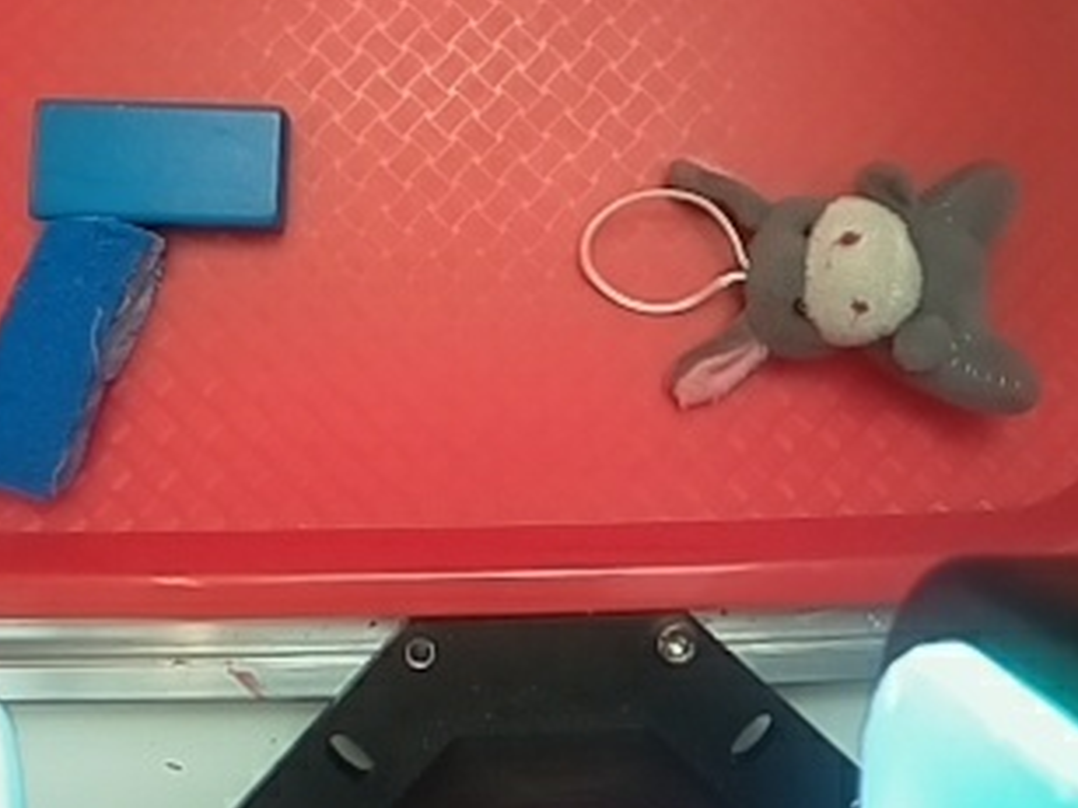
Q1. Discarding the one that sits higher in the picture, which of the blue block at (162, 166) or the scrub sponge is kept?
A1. The scrub sponge.

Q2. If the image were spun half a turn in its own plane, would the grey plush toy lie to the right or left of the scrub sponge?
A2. Left.

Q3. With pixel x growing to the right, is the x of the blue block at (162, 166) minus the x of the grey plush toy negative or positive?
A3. Negative.

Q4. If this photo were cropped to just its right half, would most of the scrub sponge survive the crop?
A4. No.

